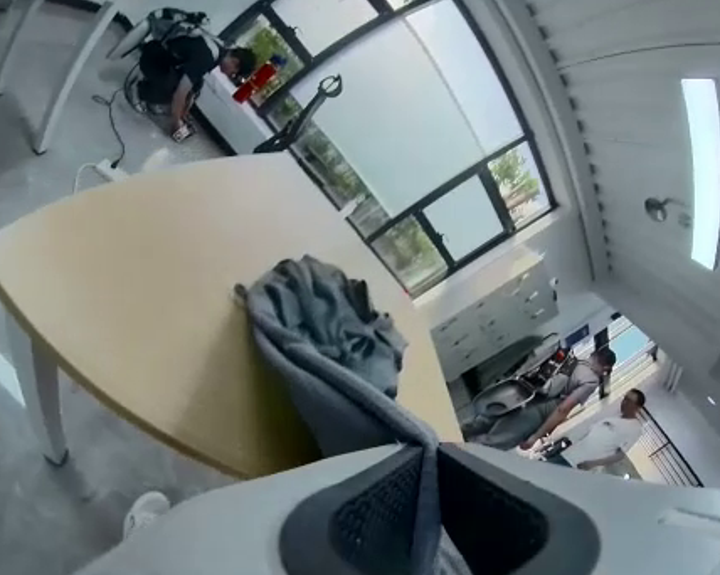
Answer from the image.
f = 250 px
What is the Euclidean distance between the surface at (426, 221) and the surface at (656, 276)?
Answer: About 2.53 m
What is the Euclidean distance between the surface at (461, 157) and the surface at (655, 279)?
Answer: About 2.41 m
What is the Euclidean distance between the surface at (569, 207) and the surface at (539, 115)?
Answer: About 1.06 m
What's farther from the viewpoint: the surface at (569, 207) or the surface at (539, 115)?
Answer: The surface at (569, 207)
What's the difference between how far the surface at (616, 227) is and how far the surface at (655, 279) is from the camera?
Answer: About 0.34 m
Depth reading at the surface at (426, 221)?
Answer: About 2.64 m
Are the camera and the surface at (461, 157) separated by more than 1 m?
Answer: Yes
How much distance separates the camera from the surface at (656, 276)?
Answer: About 1.44 m
